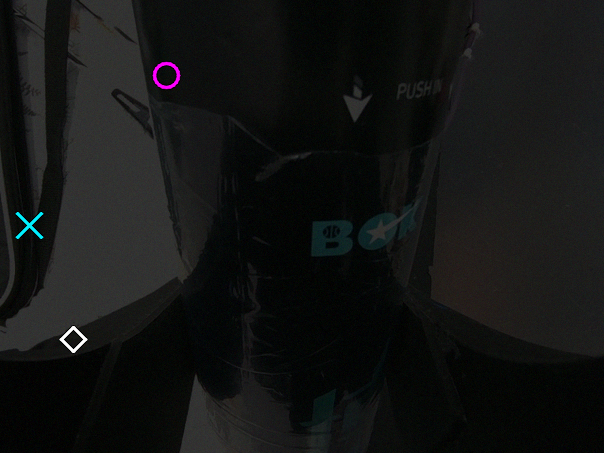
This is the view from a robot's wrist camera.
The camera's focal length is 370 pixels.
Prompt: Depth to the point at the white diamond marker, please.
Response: approximately 7.7 centimeters

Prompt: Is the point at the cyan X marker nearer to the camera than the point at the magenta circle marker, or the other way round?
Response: the point at the magenta circle marker

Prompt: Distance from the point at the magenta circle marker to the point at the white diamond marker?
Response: approximately 5.7 centimeters

